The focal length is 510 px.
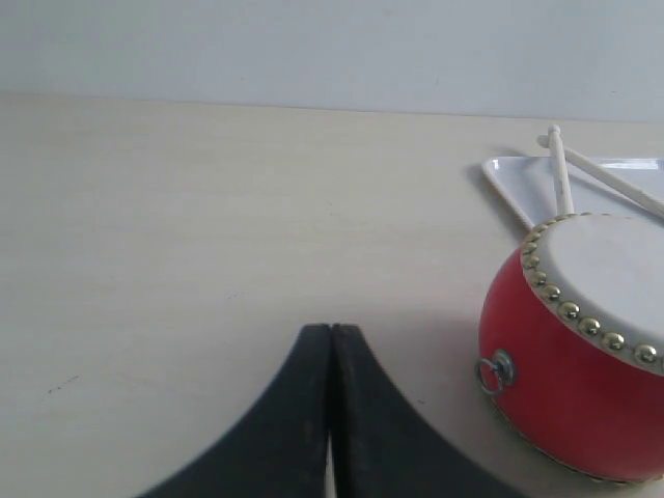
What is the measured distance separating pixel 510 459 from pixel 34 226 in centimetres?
38.9

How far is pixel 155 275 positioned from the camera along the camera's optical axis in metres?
0.39

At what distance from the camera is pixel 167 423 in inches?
11.42

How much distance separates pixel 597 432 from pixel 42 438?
0.934 ft

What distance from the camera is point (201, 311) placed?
0.36 m

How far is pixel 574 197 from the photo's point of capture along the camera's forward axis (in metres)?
0.53

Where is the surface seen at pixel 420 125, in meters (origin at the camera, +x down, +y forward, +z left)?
(-0.130, 0.659, -0.117)

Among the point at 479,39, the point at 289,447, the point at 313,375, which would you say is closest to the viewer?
the point at 289,447

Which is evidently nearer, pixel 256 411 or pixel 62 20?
pixel 256 411

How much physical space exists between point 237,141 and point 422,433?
52.9 cm

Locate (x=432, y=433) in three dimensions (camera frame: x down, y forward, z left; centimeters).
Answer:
(3.1, 7.6, -1.5)

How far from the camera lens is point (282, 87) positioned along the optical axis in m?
0.65

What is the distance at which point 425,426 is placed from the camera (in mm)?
78

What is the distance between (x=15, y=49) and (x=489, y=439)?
2.084 ft

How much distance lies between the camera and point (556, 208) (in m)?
0.52

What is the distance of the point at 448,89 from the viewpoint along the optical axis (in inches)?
26.60

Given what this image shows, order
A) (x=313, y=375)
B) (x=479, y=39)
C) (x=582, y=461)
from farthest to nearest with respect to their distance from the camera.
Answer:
(x=479, y=39), (x=582, y=461), (x=313, y=375)

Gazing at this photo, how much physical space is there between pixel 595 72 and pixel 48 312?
2.243ft

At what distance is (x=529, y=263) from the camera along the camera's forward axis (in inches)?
10.82

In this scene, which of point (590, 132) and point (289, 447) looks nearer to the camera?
point (289, 447)

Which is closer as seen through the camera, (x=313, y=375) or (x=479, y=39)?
(x=313, y=375)

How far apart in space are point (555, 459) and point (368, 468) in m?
0.26

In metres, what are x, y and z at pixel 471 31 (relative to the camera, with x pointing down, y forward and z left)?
(-0.239, 0.632, -0.174)
